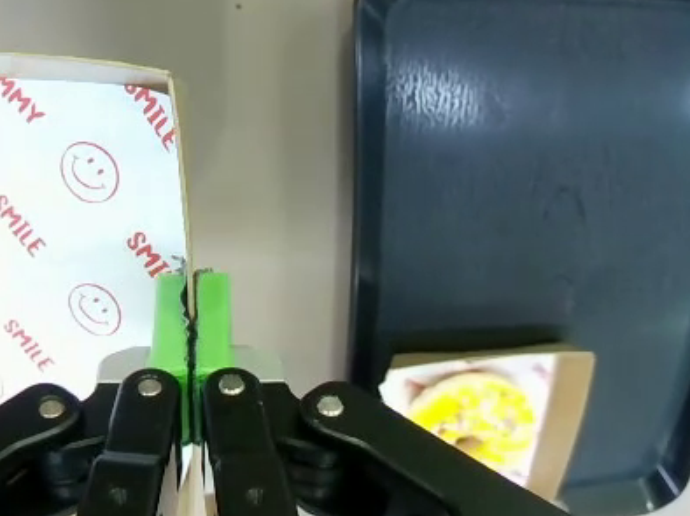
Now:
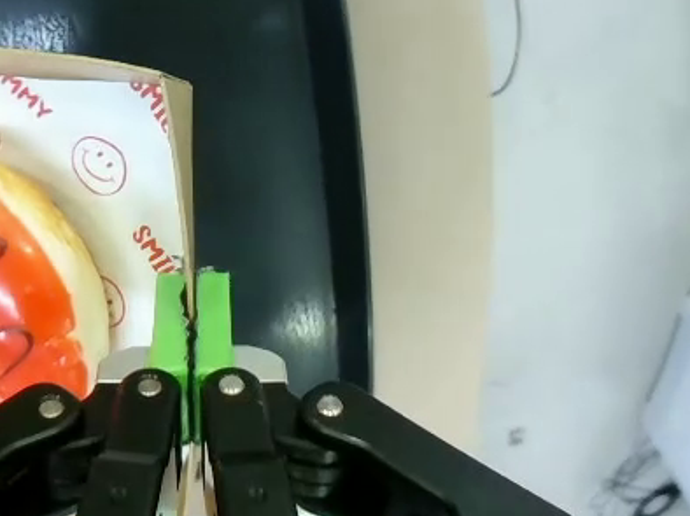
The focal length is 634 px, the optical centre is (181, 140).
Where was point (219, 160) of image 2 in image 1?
[662, 269]
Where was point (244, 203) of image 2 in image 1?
[664, 307]
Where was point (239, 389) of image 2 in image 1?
on the gripper
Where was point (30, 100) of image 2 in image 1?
moved
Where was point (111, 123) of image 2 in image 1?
moved
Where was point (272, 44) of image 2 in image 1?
out of view
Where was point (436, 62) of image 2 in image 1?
out of view
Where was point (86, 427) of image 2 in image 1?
on the gripper
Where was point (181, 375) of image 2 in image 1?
on the gripper
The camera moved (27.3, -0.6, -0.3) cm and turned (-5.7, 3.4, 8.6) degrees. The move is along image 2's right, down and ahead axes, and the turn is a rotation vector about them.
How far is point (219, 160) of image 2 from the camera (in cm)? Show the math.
Same point in image 1: (662, 269)
Lens distortion: too large to triangulate
Estimated depth ≈ 34.2 cm
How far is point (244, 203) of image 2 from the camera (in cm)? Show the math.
Same point in image 1: (664, 307)
Lens distortion: too large to triangulate
Estimated depth ≈ 34.9 cm
